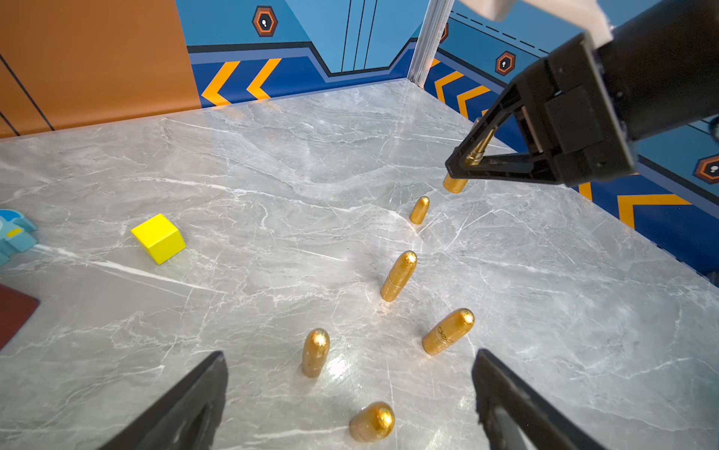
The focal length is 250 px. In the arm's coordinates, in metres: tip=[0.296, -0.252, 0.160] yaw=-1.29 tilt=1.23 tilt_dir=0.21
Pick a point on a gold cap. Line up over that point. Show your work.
Gold cap: pixel (455, 325)
Going straight down, the gripper lands at: (315, 421)
Offset right in the image: about 0.104 m
Offset up in the image: about 0.053 m
Image right, in the arm's axes = (cos(yaw), sin(yaw)) = (cos(-1.29), sin(-1.29)) = (0.277, -0.961)
Image up, in the arm's axes = (-sin(yaw), cos(yaw)) = (0.961, 0.277)
Move = offset right * image right + offset up * image up = 0.104 * (0.277, -0.961) + 0.053 * (0.961, 0.277) = (0.080, -0.085) m
New position = tip + move = (0.296, -0.252) + (0.080, -0.085) = (0.376, -0.337) m
Distance to move = sqrt(0.080^2 + (-0.085)^2) = 0.117 m
Lined up to begin with (within 0.02 m)? 0.117 >= 0.02, so no
